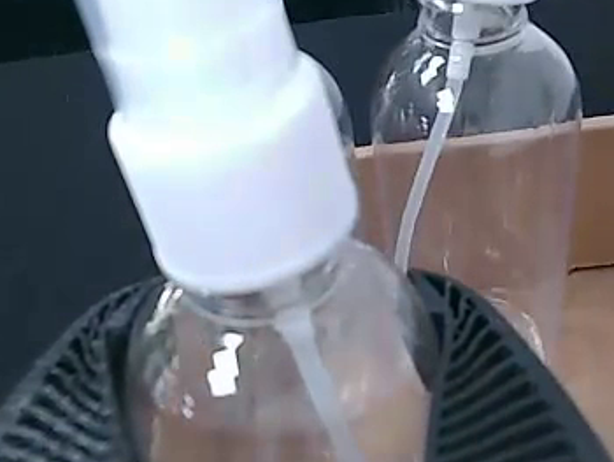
[INFO] camera-to-point (490,60) distance: 14.2 centimeters.
[INFO] straight-line distance point (14,292) to point (207,387): 17.2 centimeters.
[INFO] front-most of point (586,67), point (209,14): Point (209,14).
[INFO] foreground pick, point (207,387) vs point (597,310): Point (207,387).
[INFO] point (174,11) depth estimate: 7.3 centimeters.
[INFO] distance from camera to point (14,292): 25.4 centimeters.
[INFO] distance point (209,14) to point (490,60): 8.1 centimeters.
